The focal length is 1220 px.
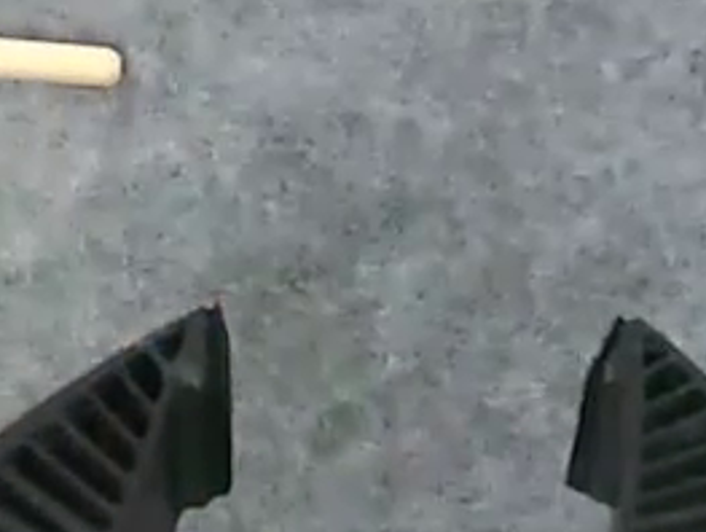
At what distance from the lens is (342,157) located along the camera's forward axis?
17.0 cm

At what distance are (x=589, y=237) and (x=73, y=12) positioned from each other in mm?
79

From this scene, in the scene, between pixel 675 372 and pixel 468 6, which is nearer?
pixel 675 372

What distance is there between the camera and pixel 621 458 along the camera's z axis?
0.366 feet

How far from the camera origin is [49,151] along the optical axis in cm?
16.5

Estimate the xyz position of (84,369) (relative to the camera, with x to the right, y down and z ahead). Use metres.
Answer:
(-0.036, 0.014, 0.163)

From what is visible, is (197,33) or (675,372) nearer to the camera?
(675,372)

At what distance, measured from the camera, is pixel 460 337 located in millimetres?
170

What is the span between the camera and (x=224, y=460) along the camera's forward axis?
0.128m

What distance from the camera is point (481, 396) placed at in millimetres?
169

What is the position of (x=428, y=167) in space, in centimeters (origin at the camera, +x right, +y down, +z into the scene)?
(1.1, -1.4, 17.1)

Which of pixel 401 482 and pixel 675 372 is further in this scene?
pixel 401 482

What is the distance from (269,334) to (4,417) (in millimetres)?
37

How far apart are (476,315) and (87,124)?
0.196 feet

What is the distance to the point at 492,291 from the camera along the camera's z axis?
0.171 metres

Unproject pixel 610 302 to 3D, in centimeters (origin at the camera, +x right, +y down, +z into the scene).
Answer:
(3.6, 0.5, 17.3)

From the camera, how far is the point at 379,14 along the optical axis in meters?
0.173

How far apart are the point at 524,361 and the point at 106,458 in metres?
0.077

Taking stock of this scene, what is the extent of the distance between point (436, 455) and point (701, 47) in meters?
0.071

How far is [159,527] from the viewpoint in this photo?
4.54 inches
